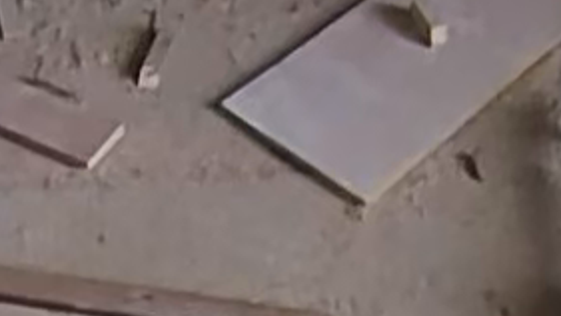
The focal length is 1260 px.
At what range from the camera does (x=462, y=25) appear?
125.8cm

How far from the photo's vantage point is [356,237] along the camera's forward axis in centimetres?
107.4

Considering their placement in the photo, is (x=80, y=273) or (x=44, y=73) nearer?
(x=80, y=273)

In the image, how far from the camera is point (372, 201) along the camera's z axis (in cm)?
111.1

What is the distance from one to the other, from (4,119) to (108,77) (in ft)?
0.37

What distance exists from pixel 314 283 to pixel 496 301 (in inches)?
5.84

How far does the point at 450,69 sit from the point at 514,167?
13.1cm

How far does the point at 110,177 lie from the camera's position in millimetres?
1113

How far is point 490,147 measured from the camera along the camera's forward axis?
1.17 metres

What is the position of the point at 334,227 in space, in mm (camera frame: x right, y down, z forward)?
(46, 59, 1079)

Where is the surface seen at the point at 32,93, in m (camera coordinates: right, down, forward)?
(-0.226, -0.060, 1.163)

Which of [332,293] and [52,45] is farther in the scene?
[52,45]

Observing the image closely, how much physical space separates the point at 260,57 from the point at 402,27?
145 mm

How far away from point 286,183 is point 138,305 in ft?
0.60

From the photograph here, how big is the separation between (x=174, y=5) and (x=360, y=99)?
0.23 meters

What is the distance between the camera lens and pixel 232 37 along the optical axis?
125.3cm

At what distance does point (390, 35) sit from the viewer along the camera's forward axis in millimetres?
1243

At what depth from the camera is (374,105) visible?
117.8cm

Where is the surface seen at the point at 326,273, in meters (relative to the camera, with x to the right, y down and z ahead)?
(0.038, 0.094, 1.037)

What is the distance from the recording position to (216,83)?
119.2 cm

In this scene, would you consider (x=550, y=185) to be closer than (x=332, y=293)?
No
